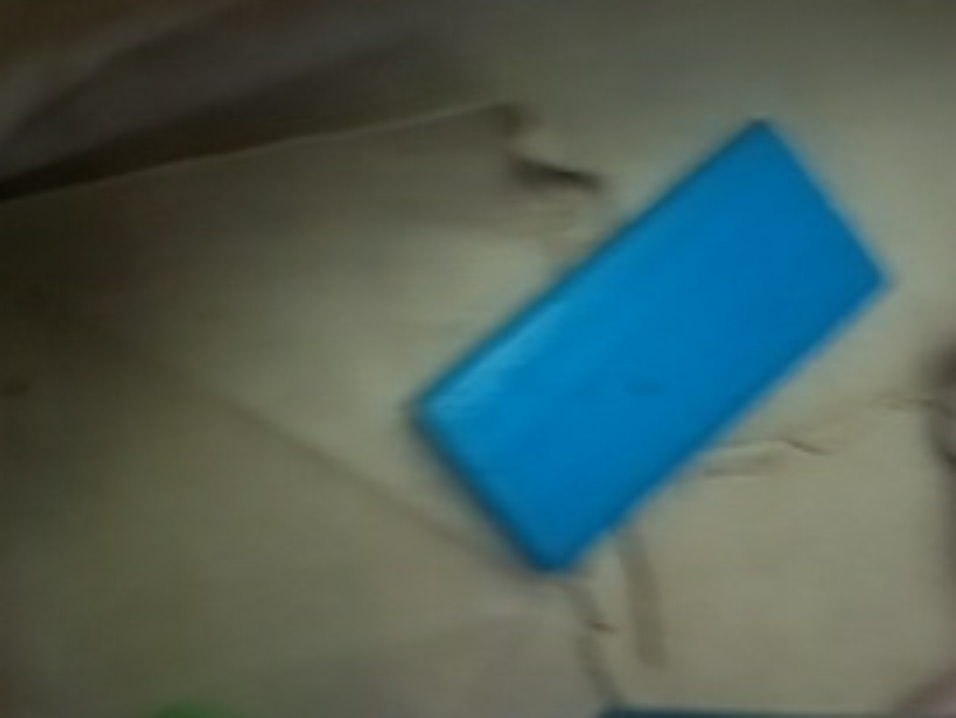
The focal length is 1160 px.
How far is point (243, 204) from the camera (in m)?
0.17
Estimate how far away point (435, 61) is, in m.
0.17
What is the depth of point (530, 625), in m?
0.17
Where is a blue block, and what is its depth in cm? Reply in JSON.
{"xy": [660, 341], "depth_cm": 15.8}
